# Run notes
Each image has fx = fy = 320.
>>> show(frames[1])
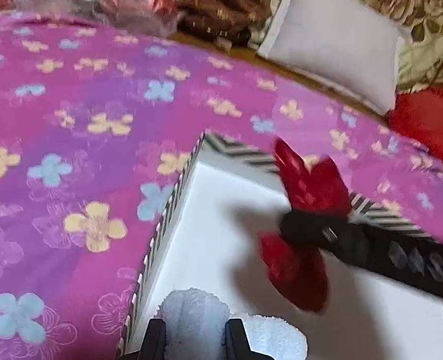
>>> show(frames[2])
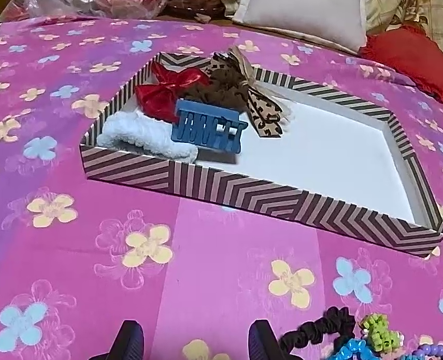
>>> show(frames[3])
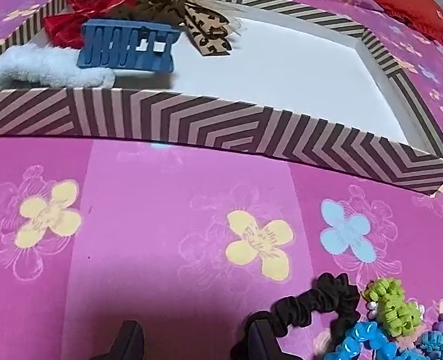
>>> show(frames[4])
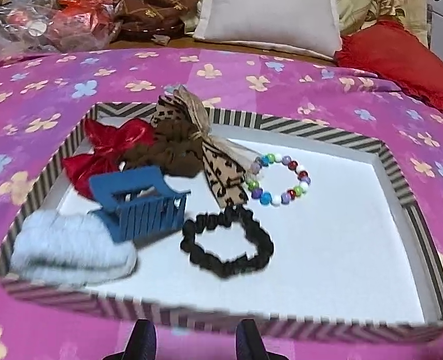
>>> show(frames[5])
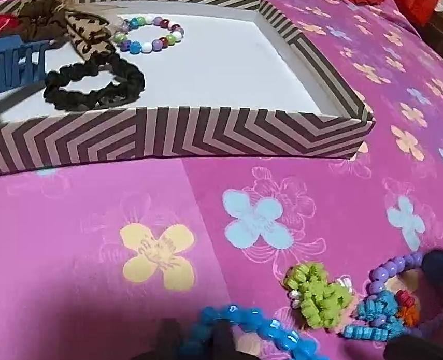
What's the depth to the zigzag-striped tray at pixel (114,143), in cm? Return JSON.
{"estimate_cm": 15.7}

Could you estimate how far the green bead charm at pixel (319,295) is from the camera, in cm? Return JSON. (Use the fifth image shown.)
{"estimate_cm": 12.7}

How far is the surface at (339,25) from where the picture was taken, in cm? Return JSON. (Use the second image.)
{"estimate_cm": 83.5}

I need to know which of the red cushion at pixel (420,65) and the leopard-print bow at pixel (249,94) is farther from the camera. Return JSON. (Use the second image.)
{"estimate": "red cushion"}

